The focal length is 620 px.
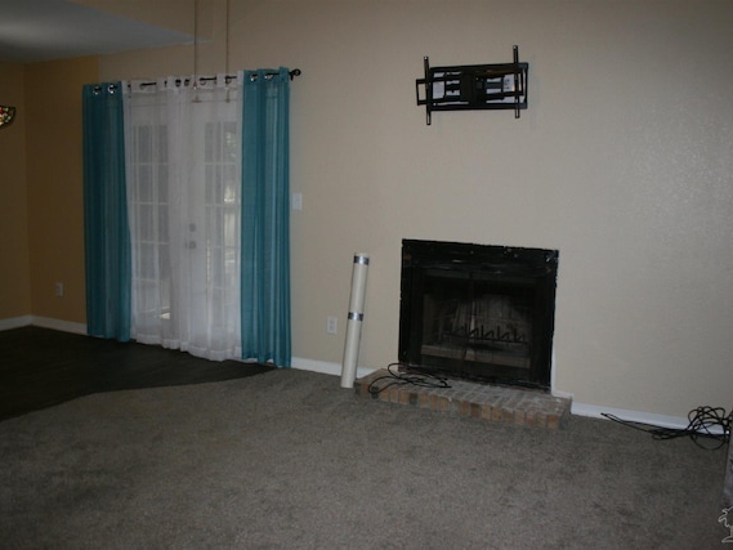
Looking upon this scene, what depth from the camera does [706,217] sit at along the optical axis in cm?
322

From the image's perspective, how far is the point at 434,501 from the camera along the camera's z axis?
2491 mm

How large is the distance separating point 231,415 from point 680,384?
8.00 feet

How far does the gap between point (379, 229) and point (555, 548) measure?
7.68 feet

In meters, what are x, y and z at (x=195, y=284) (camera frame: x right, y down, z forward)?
(-1.25, 0.07, 4.58)

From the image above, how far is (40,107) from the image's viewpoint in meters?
5.39

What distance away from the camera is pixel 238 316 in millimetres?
4488

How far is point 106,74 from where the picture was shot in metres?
5.01

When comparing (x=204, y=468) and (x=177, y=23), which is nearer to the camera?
(x=204, y=468)

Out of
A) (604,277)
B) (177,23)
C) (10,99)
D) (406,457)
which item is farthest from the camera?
(10,99)

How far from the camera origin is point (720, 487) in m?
2.64

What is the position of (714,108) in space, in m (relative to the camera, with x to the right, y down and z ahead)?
(1.78, -0.85, 3.16)

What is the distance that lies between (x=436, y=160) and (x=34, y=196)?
3.76 meters

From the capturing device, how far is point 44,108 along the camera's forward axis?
5.37 metres

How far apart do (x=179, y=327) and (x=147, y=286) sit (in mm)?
471

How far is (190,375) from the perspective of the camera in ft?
13.6

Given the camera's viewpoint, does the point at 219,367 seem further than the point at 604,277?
Yes

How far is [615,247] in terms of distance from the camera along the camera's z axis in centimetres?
342

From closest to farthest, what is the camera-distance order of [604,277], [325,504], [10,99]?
[325,504] → [604,277] → [10,99]

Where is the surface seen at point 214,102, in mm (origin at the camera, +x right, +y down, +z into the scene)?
(-1076, -1223, 4432)

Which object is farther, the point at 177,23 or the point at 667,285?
the point at 177,23

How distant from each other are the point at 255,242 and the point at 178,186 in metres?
0.80

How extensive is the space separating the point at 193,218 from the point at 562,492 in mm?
3161
